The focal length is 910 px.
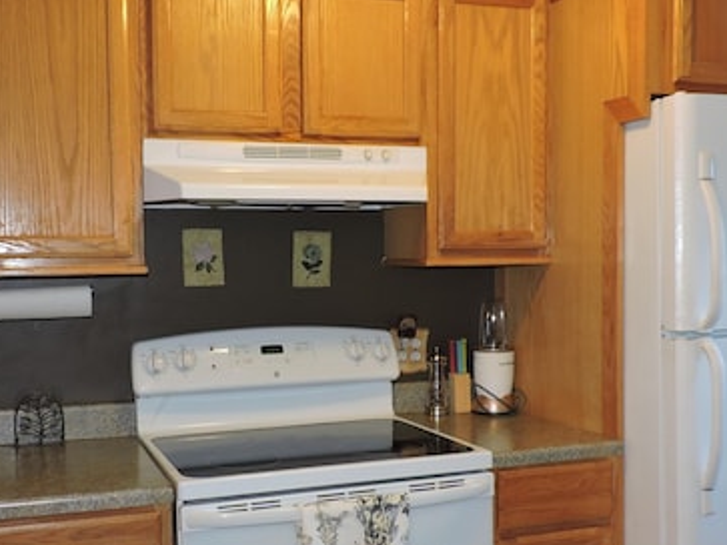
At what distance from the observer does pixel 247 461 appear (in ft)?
6.95

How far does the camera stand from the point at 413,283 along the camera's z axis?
9.32 ft

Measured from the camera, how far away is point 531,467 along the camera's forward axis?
228cm

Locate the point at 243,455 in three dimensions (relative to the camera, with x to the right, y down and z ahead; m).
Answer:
(-0.29, 0.45, 2.18)

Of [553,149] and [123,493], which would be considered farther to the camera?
[553,149]

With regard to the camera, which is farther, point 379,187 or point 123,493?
point 379,187

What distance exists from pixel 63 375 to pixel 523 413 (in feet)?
4.42

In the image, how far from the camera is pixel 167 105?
88.3 inches

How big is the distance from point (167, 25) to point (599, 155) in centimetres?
115

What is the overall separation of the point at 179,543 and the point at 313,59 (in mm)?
1252

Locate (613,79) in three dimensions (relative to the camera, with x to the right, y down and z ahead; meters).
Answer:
(0.62, -0.48, 2.35)

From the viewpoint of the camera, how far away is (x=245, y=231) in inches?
104

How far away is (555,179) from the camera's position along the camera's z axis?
2.62 meters

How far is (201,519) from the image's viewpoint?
1896mm

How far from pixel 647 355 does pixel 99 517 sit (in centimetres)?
137

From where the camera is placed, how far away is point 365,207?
268 centimetres

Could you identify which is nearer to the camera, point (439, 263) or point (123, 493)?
point (123, 493)

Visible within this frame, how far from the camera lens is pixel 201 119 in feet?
7.45

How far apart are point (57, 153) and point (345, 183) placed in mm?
703

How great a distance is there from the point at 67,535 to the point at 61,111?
39.0 inches

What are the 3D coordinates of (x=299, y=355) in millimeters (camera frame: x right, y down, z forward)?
(-184, 238, 2586)
